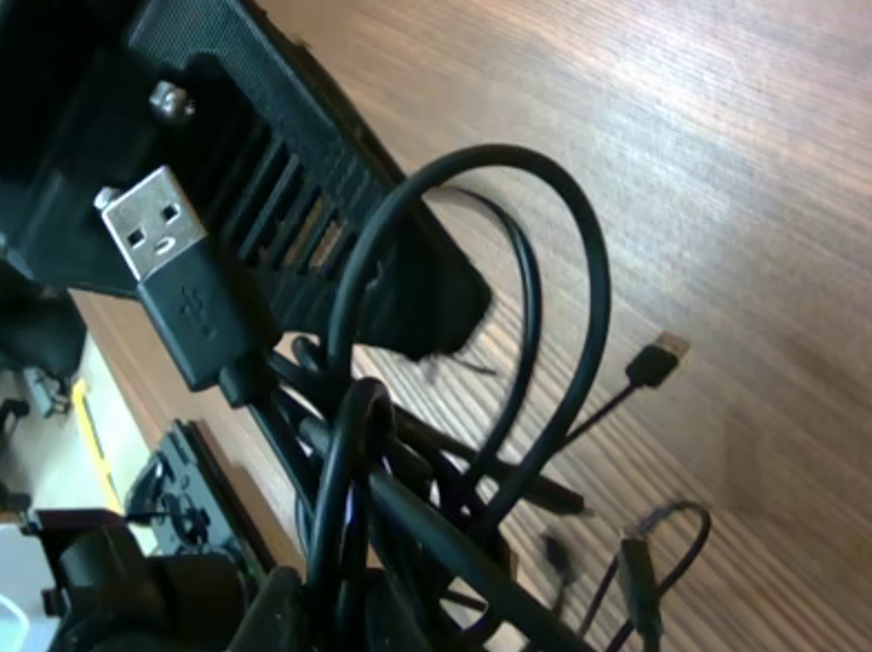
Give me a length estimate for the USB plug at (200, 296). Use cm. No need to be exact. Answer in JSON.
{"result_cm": 4}
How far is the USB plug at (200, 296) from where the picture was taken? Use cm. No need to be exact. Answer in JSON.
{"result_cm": 11}
